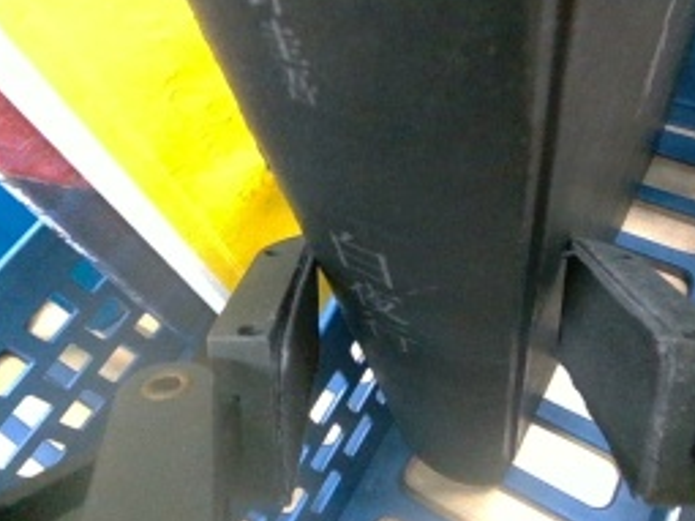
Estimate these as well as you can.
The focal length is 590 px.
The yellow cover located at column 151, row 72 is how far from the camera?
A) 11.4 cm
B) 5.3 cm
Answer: A
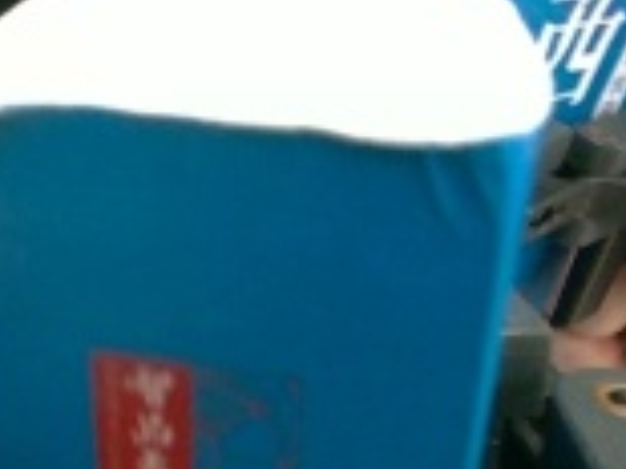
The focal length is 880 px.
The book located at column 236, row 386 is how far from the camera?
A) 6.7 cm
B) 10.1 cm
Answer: A
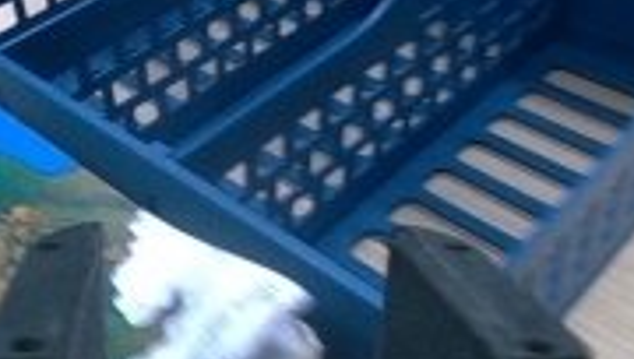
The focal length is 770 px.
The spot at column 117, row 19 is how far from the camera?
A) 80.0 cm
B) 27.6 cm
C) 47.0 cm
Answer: B
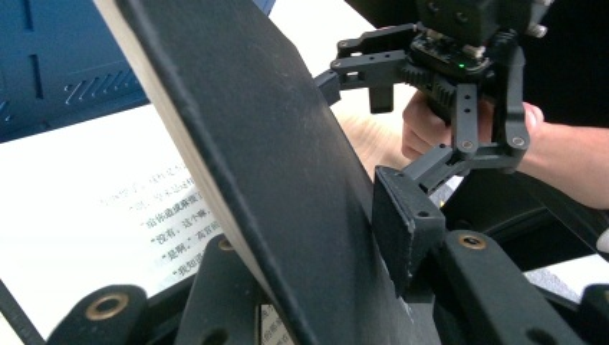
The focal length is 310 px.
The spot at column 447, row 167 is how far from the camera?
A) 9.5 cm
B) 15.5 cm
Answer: B
